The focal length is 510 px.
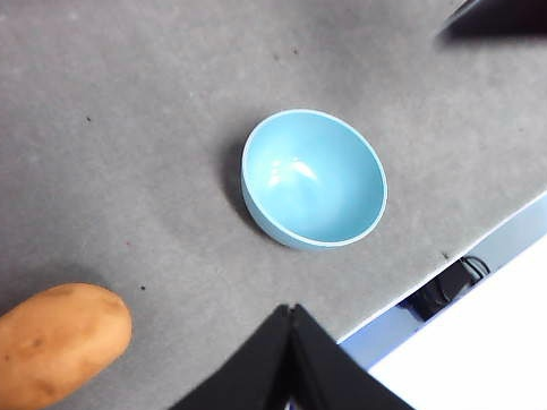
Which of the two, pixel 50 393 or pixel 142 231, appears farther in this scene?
pixel 142 231

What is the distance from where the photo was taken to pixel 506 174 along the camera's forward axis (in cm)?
54.2

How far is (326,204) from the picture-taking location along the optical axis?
17.68 inches

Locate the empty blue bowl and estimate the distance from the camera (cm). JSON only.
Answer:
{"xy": [314, 178], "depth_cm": 45.8}

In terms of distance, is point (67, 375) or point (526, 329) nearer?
point (67, 375)

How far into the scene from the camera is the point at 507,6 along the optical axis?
0.854 ft

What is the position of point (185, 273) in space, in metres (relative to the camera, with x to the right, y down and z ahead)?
(-0.067, 0.052, 0.392)

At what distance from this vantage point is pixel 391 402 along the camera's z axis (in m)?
0.082

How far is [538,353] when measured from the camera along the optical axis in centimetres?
45.3

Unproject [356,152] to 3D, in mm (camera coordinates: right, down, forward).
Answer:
(71, -45, 438)

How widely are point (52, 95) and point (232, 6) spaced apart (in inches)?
7.89

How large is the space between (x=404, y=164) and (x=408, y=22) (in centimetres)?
19.3

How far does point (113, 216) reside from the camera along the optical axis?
15.50 inches

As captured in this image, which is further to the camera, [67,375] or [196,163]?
[196,163]

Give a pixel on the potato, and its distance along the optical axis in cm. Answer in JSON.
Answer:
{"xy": [49, 347], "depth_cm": 29.7}

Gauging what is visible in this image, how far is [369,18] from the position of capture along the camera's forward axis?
57.5 centimetres

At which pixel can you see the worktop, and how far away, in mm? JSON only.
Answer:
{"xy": [90, 150], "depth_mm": 409}

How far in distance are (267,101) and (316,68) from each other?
72 millimetres

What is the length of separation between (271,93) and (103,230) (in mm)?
204

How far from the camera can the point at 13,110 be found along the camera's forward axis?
403mm
